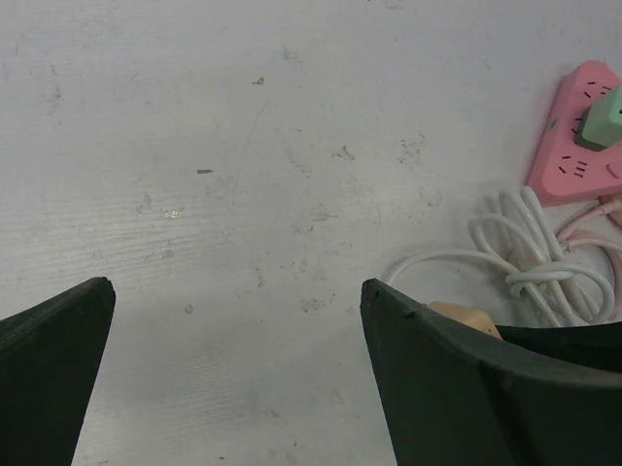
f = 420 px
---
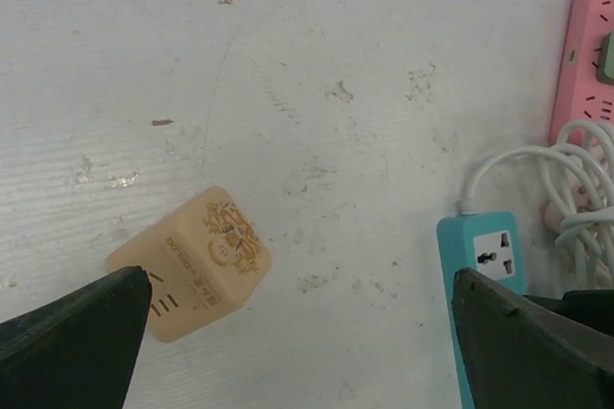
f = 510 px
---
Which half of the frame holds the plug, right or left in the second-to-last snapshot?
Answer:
right
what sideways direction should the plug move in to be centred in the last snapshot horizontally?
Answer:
right
